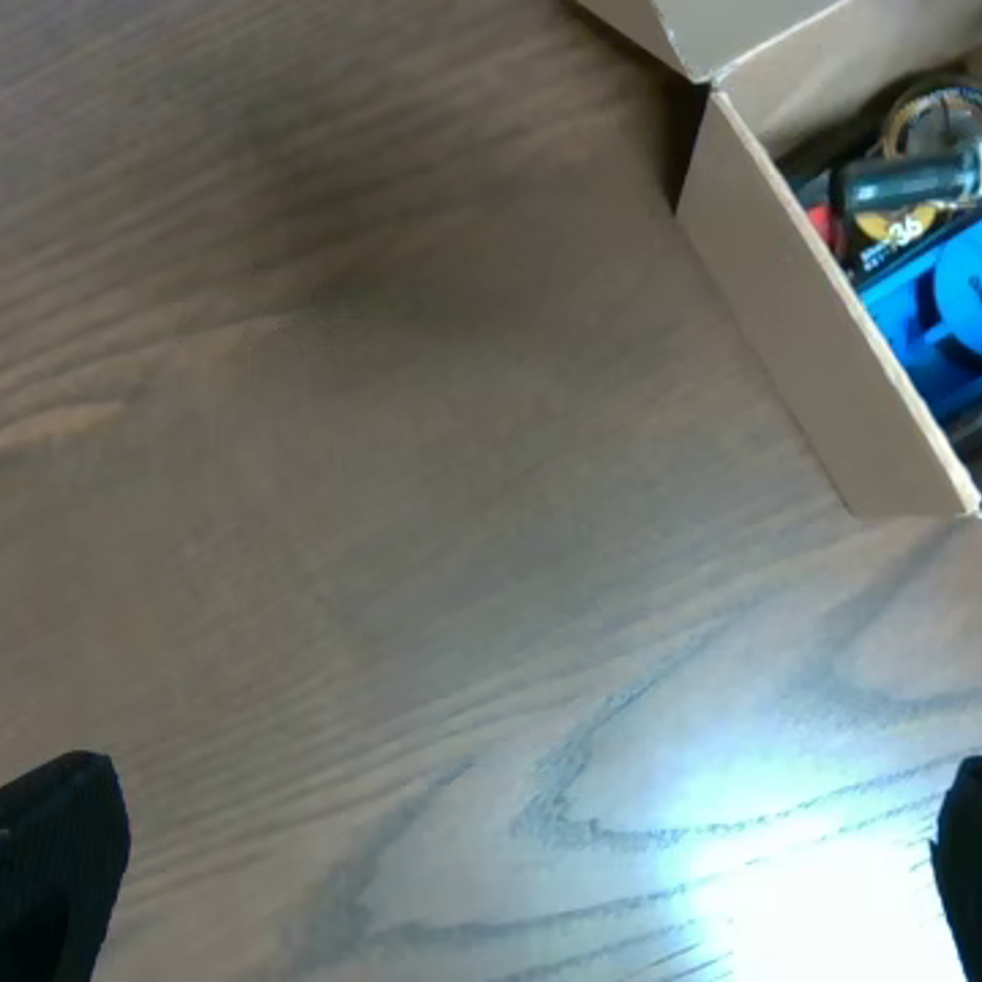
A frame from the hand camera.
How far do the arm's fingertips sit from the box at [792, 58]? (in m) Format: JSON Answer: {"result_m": 0.234}
